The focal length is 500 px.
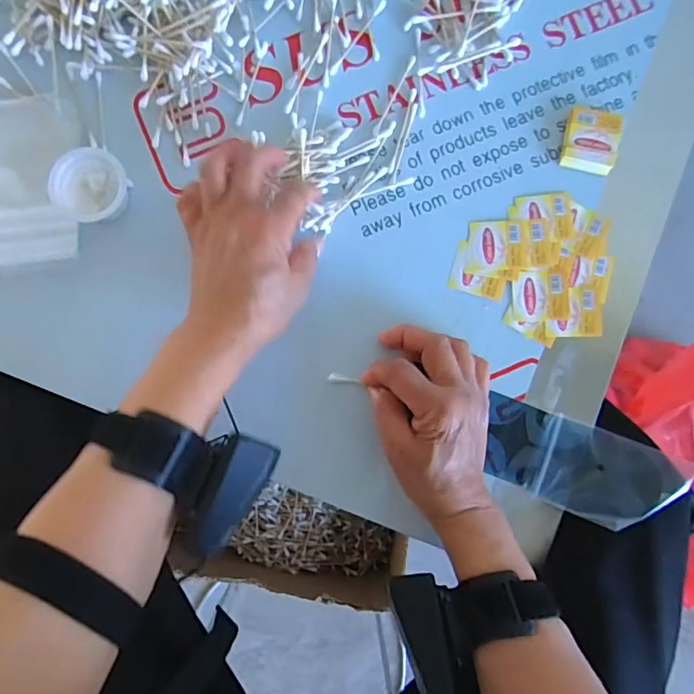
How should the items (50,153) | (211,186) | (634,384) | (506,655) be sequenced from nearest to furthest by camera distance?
(506,655) → (211,186) → (50,153) → (634,384)

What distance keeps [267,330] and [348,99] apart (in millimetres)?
211

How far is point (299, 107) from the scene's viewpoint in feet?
1.306

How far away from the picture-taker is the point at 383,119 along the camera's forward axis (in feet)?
1.321

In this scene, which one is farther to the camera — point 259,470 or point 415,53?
point 415,53

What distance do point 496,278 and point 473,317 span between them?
0.036m

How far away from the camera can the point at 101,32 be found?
0.389 m

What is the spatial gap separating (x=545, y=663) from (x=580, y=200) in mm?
326

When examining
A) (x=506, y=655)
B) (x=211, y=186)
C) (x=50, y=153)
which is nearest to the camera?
(x=506, y=655)

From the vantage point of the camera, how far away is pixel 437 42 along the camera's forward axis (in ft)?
1.337

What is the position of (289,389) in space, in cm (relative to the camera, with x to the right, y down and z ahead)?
(-4.3, 3.2, 38.2)

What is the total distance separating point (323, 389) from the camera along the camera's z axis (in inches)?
15.06

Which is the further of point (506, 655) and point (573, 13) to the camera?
point (573, 13)

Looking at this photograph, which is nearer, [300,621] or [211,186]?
[211,186]

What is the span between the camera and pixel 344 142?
39.3 centimetres

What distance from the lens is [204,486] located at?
11.33 inches

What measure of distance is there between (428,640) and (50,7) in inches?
20.58

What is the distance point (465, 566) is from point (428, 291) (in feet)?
0.647

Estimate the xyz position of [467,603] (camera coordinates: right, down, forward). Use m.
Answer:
(0.075, 0.160, 0.315)

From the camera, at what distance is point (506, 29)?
0.409 m

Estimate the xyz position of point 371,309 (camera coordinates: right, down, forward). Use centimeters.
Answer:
(1.9, -2.9, 38.8)

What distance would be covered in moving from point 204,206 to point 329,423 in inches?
6.99

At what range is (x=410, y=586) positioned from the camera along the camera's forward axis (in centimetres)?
32.2
